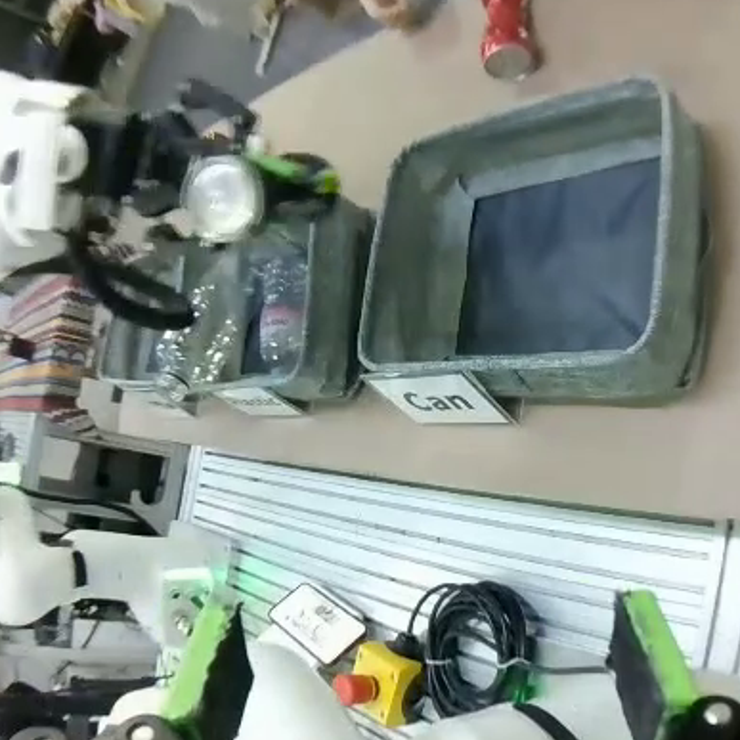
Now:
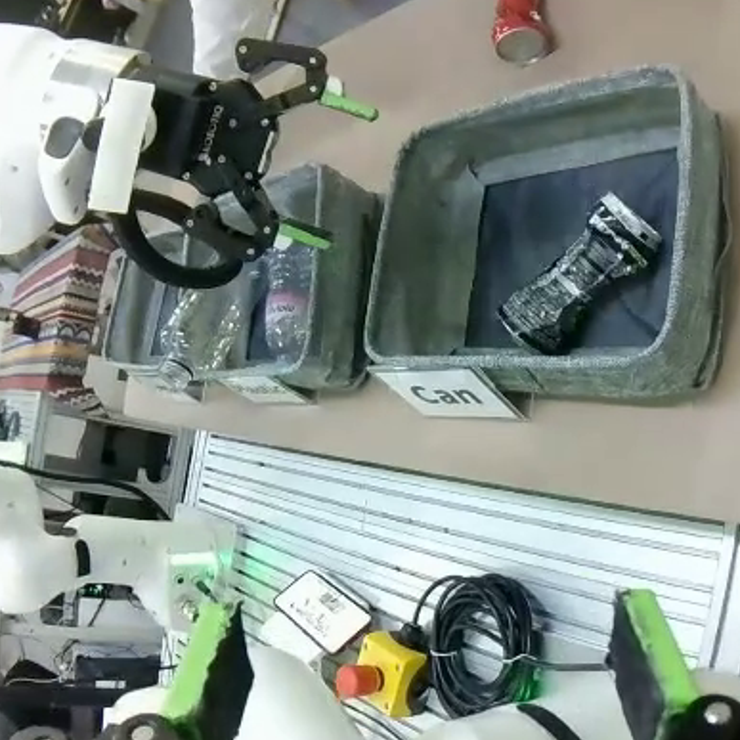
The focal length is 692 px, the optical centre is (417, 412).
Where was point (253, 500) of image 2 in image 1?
[247, 515]
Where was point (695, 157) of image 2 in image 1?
[676, 164]
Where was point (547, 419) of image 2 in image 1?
[538, 423]
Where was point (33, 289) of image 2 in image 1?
[28, 311]
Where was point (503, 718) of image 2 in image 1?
[500, 716]
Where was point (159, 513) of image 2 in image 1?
[153, 533]
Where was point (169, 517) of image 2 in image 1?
[163, 534]
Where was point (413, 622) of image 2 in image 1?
[408, 631]
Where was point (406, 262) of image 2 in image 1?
[398, 274]
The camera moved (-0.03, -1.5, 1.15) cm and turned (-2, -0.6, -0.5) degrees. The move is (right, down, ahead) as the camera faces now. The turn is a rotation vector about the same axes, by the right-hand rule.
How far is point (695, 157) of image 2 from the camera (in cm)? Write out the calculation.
Match in image 1: (676, 164)
Lens distortion: too large to triangulate
Estimated depth ~ 40.5 cm
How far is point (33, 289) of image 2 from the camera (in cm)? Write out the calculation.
Match in image 1: (28, 311)
Lens distortion: too large to triangulate
Estimated depth ~ 259.1 cm
